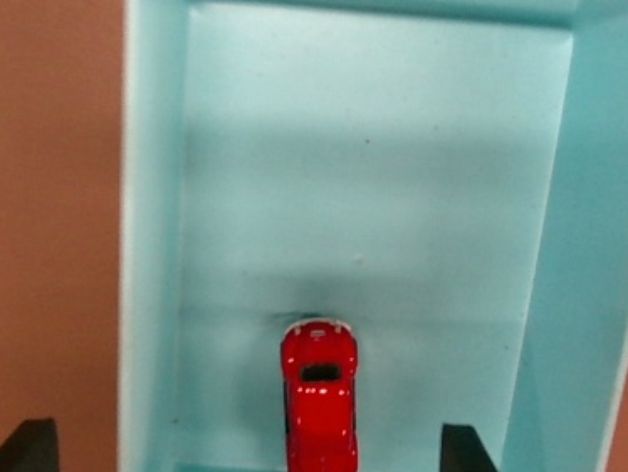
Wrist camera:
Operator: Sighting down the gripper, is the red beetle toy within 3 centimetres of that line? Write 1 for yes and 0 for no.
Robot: 0
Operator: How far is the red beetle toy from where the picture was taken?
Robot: ~38.0 centimetres
